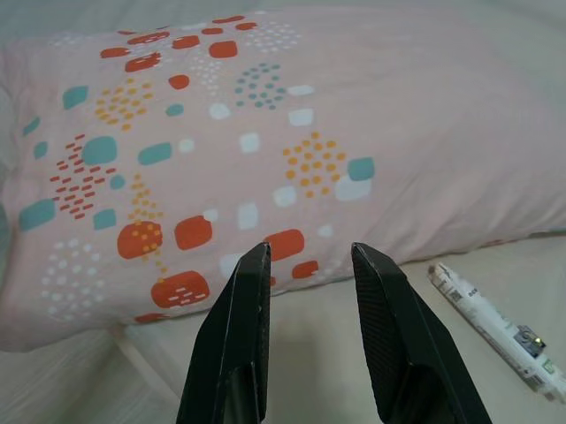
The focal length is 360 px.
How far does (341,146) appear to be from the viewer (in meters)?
0.315

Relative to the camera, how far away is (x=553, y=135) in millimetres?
354

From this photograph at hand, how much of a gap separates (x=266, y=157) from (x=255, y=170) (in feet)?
0.049

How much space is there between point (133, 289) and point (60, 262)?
60 millimetres

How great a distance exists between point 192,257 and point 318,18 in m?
0.296

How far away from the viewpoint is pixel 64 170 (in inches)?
11.72

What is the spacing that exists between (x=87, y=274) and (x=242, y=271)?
241 millimetres

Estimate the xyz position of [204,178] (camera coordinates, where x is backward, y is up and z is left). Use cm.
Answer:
(-29.6, 2.4, 6.3)

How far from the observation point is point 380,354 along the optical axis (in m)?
0.084

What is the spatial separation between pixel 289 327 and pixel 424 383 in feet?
0.906

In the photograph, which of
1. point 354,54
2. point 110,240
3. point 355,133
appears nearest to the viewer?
point 110,240

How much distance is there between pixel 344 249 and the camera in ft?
1.019

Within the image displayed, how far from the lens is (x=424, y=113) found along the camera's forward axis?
13.17 inches

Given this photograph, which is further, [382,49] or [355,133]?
[382,49]

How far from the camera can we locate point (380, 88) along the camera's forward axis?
1.126 ft

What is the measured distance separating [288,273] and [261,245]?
205 millimetres

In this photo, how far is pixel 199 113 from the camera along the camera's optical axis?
1.030 ft

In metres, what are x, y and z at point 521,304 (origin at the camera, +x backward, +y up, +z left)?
(-0.347, -0.094, -0.233)

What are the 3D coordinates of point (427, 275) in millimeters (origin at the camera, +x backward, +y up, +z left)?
(-364, -69, -148)

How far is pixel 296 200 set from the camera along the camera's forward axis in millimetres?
301

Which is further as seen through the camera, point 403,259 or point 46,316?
point 403,259

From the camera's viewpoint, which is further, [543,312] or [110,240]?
[543,312]

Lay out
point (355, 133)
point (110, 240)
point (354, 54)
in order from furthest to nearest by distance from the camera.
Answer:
1. point (354, 54)
2. point (355, 133)
3. point (110, 240)
